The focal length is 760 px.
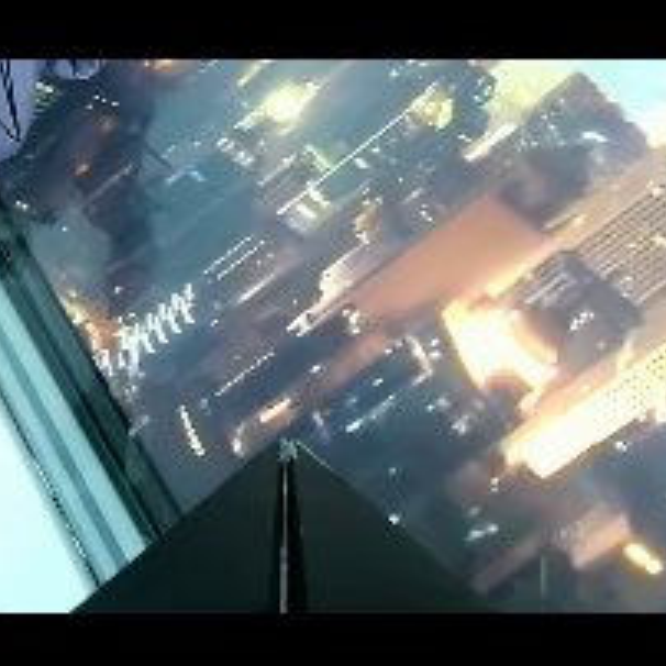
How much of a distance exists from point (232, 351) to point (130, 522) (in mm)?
127

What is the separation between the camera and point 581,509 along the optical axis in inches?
16.07

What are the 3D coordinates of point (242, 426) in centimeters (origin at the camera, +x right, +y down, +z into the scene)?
(-5.7, 5.9, 47.1)

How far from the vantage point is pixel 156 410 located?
0.490 meters

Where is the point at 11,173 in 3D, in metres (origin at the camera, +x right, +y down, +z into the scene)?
(-0.251, -0.125, 0.585)

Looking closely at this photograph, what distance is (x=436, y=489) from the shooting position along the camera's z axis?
430 mm

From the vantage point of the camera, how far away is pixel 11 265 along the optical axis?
0.557m

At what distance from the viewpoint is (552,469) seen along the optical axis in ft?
1.372

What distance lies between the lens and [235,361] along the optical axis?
0.486 metres

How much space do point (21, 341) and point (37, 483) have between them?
0.109 m

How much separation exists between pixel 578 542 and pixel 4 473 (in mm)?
351

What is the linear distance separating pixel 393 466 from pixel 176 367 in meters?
0.160

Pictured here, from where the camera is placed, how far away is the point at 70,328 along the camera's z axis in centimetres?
52.6

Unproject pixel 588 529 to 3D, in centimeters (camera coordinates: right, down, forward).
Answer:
(13.5, 10.4, 40.4)

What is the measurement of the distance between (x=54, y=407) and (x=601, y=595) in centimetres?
35.9

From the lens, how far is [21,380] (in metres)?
0.516

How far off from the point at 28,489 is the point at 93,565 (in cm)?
6.8

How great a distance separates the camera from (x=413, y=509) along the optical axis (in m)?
0.430
